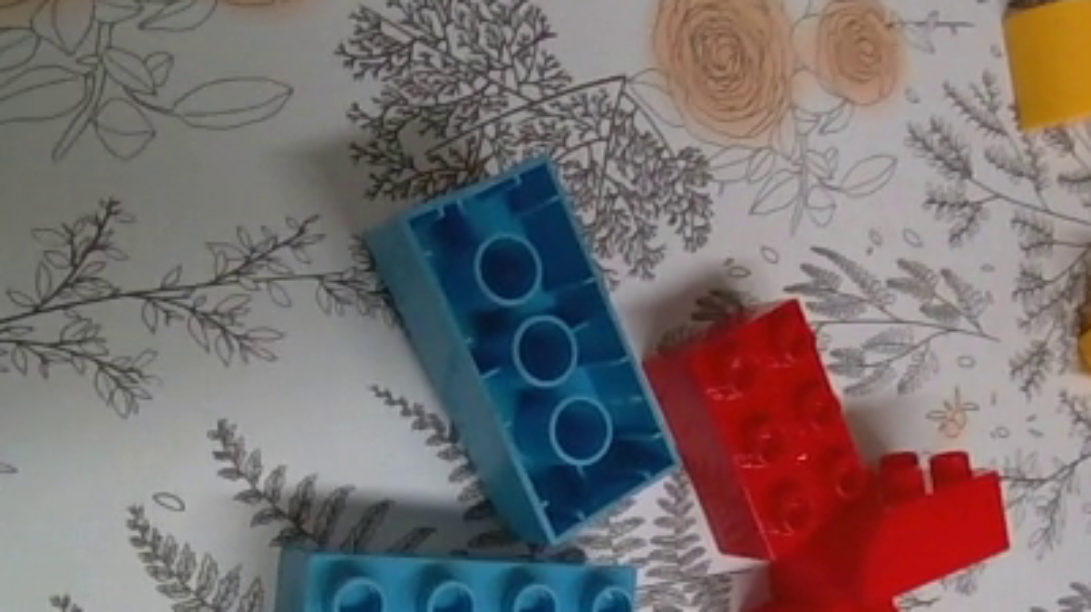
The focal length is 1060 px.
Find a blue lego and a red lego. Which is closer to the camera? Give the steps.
Blue lego: at (488, 267), depth: about 19.3 cm
Red lego: at (746, 401), depth: about 22.1 cm
Compare the depths: 19.3 < 22.1
Answer: blue lego
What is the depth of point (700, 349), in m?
0.217
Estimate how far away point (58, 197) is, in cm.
17.0
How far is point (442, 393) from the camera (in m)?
0.199
